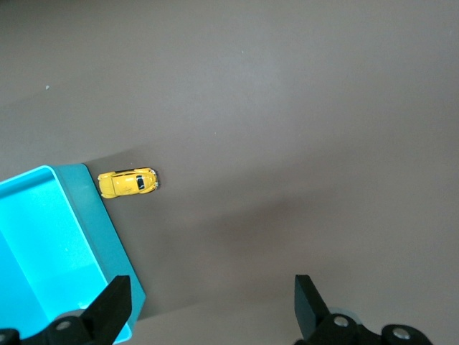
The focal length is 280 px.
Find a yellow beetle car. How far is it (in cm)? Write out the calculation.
Position in the image: (138, 181)
Edge pixels: (100, 186), (158, 178)
Apparent size = √((158 - 100)² + (186 - 178)²) = 59 px
Real size ≈ 10.3 cm
Depth = focal length × real size / apparent size = 280 × 10.3 / 59 = 48.9 cm
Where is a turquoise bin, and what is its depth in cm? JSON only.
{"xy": [62, 253], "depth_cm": 54.2}
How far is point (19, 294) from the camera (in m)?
0.538
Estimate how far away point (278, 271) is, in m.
0.541
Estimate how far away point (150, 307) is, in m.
0.569
